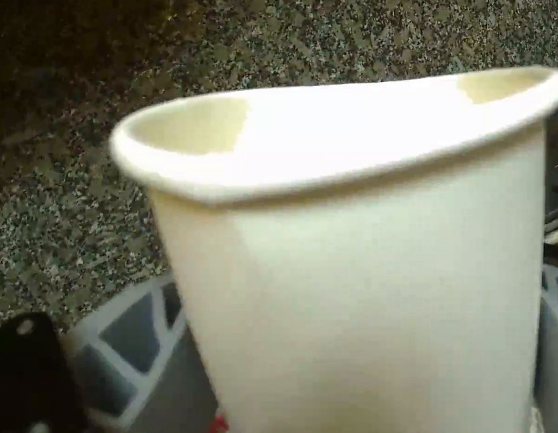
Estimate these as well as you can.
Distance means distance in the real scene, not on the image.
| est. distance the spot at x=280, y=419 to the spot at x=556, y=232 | 32.0 cm. |
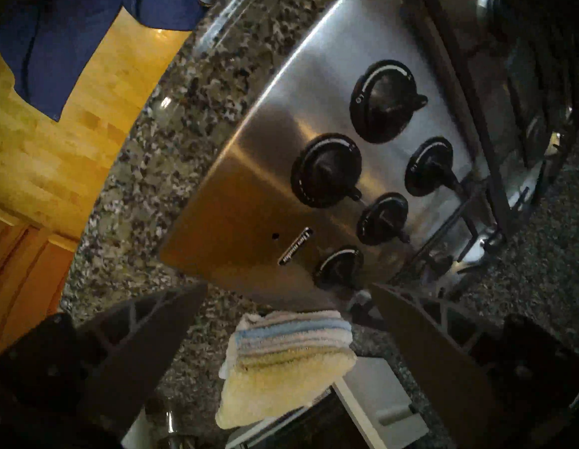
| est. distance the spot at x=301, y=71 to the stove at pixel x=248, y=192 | 9.9 cm. |
